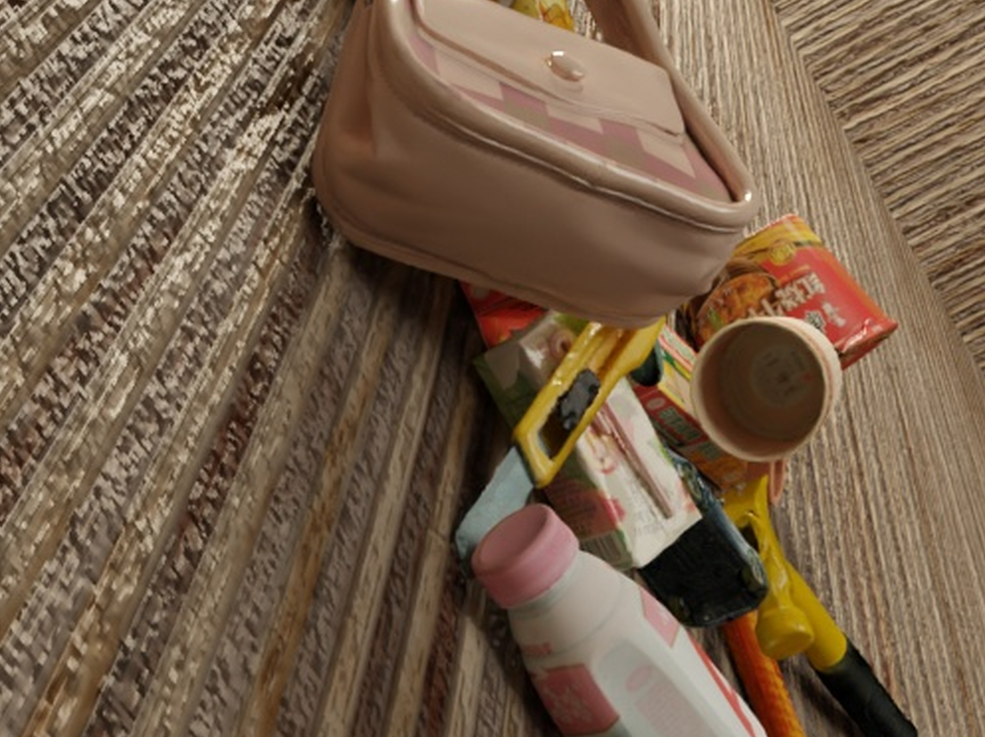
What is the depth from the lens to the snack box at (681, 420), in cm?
112.5
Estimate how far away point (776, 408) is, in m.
1.070
